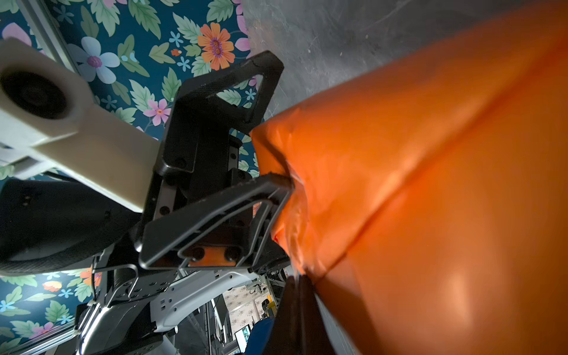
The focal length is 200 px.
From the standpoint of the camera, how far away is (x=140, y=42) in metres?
0.48

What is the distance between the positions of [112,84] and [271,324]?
0.68m

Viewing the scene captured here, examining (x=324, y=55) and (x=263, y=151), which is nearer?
(x=263, y=151)

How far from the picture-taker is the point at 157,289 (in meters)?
0.23

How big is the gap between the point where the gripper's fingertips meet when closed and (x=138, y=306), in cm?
26.3

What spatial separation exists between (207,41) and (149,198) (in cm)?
54.8

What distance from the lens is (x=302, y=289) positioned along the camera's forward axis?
3.15 inches

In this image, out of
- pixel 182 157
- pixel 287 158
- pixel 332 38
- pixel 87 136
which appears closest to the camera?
pixel 287 158

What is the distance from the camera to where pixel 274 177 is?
8.4 cm

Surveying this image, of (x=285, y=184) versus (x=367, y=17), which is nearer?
(x=285, y=184)

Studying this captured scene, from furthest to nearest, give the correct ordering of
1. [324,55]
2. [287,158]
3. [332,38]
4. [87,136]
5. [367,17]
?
[324,55] → [332,38] → [367,17] → [87,136] → [287,158]

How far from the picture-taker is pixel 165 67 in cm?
51.4

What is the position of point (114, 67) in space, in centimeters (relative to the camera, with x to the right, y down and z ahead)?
(-43.7, -23.2, 47.1)

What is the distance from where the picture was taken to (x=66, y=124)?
0.315 ft

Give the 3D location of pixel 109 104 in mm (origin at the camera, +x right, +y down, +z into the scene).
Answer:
(-467, -157, 491)

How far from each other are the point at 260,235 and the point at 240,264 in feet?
0.09

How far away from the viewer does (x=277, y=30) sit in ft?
1.11

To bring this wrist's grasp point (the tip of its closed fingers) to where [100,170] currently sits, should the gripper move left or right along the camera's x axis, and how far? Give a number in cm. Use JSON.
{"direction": "left", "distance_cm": 11.2}

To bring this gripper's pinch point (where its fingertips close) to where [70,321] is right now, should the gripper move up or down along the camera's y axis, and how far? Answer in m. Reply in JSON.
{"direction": "down", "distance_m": 0.390}

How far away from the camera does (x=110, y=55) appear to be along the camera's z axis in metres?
0.46

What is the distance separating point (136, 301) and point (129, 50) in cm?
52.3

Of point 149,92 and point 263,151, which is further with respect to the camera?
point 149,92

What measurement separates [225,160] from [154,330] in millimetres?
373

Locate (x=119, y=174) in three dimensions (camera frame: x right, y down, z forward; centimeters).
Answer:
(-10.9, 0.2, 12.1)

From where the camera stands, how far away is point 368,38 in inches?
7.15

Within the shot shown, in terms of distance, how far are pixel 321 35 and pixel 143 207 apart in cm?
24.4

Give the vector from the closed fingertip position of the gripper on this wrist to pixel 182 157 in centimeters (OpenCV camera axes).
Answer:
(-7.8, -5.9, 4.3)
